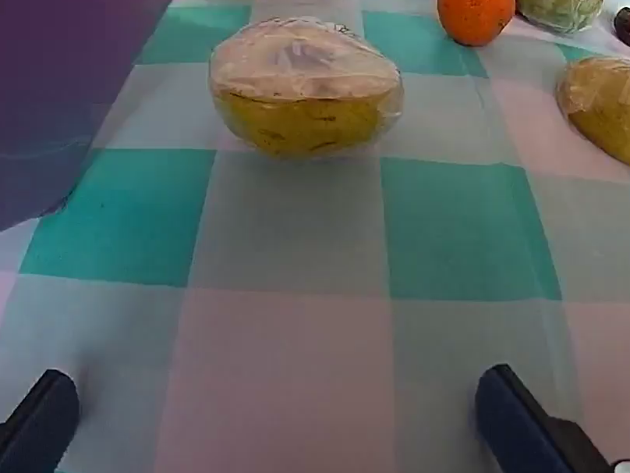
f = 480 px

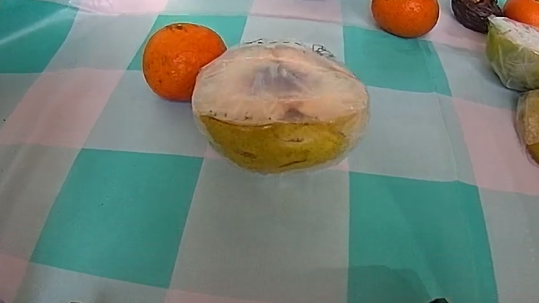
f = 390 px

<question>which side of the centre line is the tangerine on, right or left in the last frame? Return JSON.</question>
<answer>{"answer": "left"}</answer>
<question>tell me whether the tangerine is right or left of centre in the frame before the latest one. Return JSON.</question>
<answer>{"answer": "right"}</answer>
